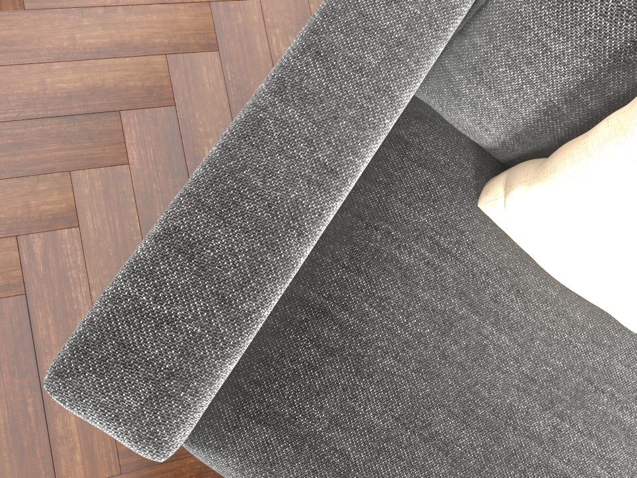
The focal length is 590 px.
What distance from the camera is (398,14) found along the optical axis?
0.93m

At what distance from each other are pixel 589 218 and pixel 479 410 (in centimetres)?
42

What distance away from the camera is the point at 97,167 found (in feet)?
4.61

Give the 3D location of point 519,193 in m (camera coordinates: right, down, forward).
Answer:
(0.38, -0.09, 1.11)

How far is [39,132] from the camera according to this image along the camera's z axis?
138 cm

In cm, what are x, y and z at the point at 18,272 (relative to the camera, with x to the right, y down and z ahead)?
(-68, 8, 132)

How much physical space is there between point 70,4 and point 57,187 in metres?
0.46

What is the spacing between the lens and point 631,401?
48.8 inches

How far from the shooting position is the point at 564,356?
1215 millimetres

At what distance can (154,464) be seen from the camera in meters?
1.33

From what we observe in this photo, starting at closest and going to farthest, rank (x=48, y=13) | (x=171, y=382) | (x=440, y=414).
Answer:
1. (x=171, y=382)
2. (x=440, y=414)
3. (x=48, y=13)

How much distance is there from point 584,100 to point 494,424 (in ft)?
2.07

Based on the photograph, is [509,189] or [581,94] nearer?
[581,94]

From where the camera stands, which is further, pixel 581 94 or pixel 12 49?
pixel 12 49

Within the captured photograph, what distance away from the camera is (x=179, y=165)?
4.78 feet

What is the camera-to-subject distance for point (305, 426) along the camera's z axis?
3.46ft

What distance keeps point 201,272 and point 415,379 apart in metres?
0.53

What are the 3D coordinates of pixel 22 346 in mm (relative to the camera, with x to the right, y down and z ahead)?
(-660, 240, 1302)

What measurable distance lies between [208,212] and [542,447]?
84 cm

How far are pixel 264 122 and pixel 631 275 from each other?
0.78m

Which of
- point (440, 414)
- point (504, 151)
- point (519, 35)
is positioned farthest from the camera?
point (504, 151)

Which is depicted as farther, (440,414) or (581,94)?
(440,414)

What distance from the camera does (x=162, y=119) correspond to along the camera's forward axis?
57.6 inches
